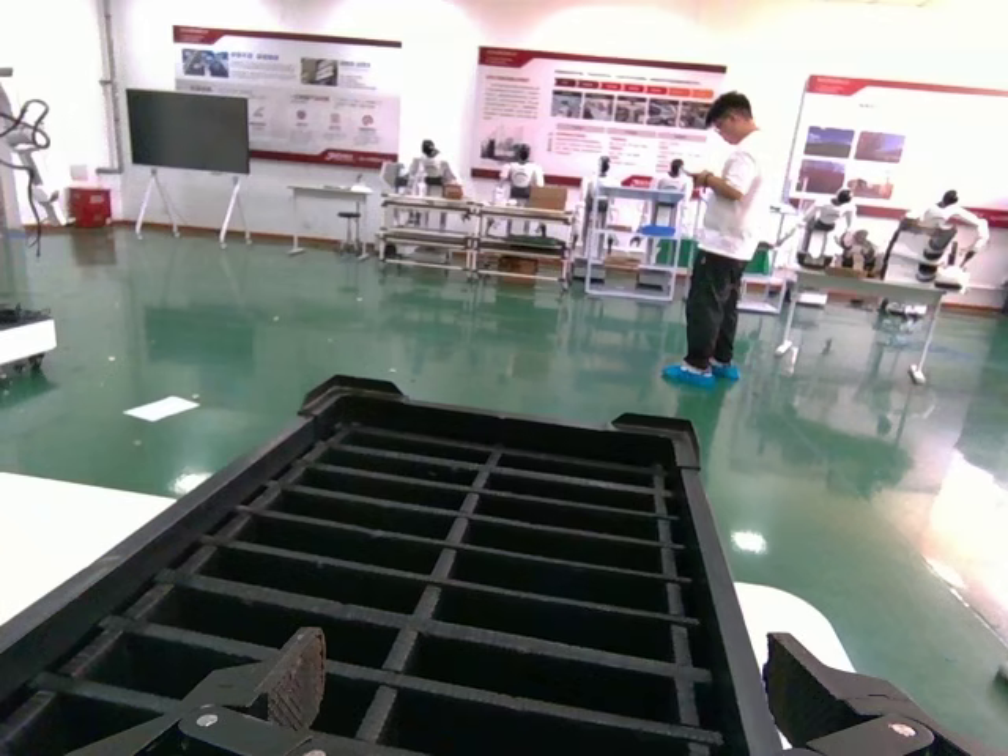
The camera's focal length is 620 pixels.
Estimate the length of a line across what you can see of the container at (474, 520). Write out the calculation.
Physical size ≈ 34.3 cm
Edges: (95, 566), (726, 566)
Size in pixels = 726 - 95 = 631 px
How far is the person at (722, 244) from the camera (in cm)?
338.9
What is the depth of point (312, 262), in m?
6.317
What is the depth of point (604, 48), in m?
5.886
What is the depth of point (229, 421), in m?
2.650
